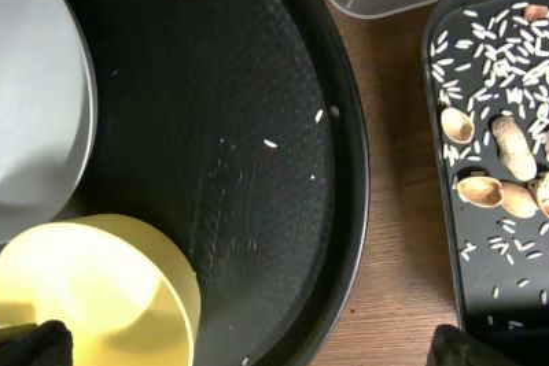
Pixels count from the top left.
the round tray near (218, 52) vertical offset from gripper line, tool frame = 1.5in up
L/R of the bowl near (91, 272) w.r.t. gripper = left
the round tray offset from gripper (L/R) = 0.6in left
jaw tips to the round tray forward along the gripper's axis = 6.2in
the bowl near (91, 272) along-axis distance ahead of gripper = 6.1in
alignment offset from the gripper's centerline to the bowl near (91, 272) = 3.8in left / 3.7in down
